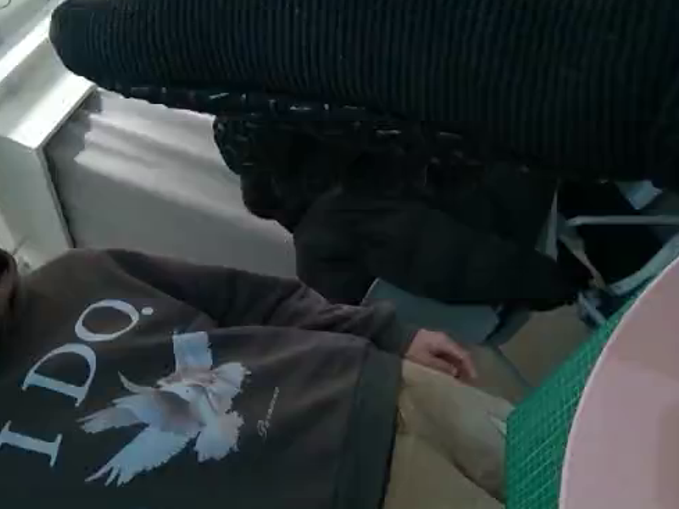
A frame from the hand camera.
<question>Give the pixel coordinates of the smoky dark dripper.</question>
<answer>I can't find the smoky dark dripper in this picture.</answer>
<question>Measure how far the spot at pixel (529, 205) and the spot at pixel (503, 232) are from each other. Measure in cm. Round it.</question>
<answer>approx 9 centimetres</answer>
<question>What's the spatial distance between the spot at pixel (500, 272) and the spot at pixel (56, 78) (cm)? Round it.</question>
<answer>Roughly 295 centimetres in a straight line.</answer>
